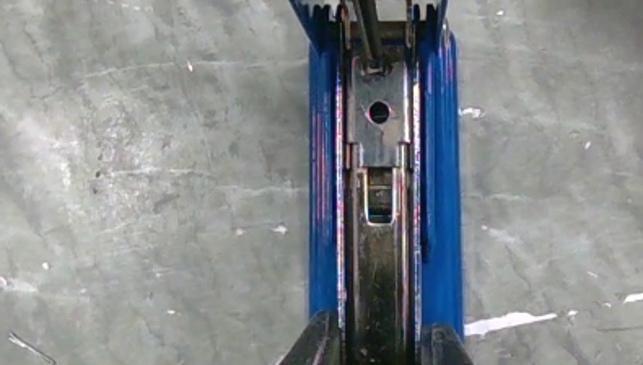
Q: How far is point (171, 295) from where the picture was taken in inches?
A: 6.6 in
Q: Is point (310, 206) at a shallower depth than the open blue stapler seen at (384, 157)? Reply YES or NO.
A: NO
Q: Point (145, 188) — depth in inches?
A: 6.6 in
